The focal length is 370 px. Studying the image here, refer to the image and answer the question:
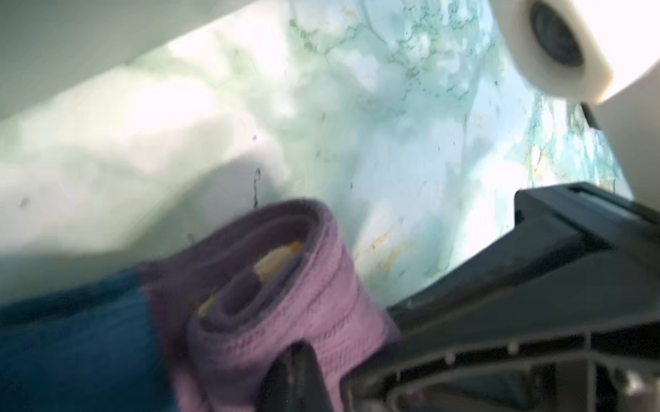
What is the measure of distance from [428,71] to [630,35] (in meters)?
0.13

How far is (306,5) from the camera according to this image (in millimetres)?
138

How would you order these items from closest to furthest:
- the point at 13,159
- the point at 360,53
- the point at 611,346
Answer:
the point at 13,159 < the point at 611,346 < the point at 360,53

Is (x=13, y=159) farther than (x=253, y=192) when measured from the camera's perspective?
No

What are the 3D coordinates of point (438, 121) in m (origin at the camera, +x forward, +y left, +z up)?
(0.204, -0.058, 0.044)

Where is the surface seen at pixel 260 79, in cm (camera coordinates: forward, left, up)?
(12.2, 2.4, 4.1)

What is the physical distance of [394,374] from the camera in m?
0.11

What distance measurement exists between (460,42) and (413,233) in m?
0.13

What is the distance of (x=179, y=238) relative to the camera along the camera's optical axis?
10.0cm

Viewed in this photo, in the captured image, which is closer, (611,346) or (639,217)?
(611,346)

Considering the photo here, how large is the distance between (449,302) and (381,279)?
4.6cm

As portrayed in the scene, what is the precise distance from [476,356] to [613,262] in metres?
0.04

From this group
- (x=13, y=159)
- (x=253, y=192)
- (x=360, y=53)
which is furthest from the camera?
(x=360, y=53)

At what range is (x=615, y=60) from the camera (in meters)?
0.08

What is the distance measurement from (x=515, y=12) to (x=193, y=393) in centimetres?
11.5

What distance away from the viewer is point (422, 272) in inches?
7.19

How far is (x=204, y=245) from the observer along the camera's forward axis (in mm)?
102

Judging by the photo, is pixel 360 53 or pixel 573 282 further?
pixel 360 53

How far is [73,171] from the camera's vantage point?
0.268ft

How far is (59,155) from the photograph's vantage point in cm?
8.0

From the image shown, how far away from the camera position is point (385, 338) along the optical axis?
112mm

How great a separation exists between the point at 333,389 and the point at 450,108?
0.16 meters

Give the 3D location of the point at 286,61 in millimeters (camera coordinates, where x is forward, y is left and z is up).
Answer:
(130, 16, 50)
